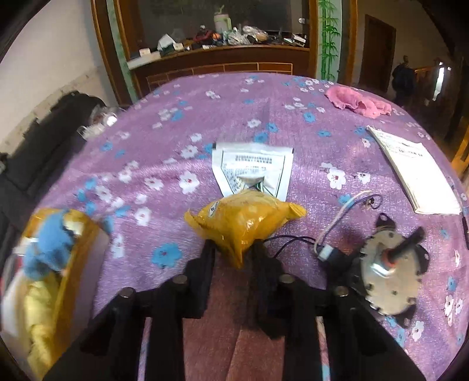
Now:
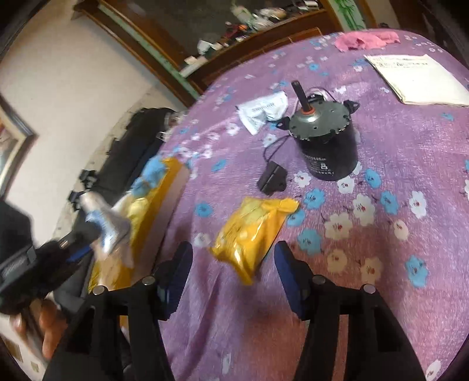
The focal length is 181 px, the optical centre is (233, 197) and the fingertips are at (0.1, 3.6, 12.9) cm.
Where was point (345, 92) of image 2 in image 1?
[368, 184]
